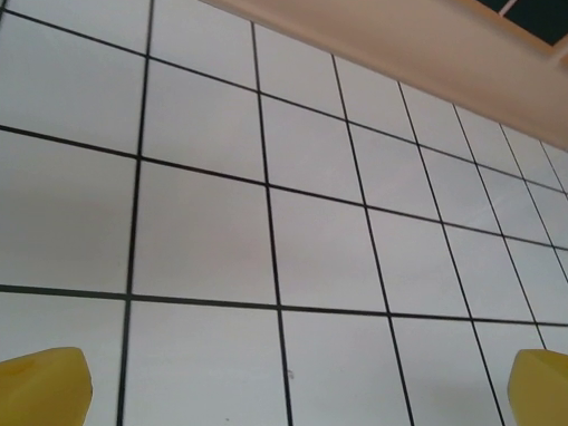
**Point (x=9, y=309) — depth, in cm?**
22.6 cm

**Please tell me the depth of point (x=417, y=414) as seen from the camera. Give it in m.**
0.319 m

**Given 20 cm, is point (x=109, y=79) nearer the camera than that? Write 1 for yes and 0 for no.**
0

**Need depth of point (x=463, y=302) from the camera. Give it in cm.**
40.3 cm

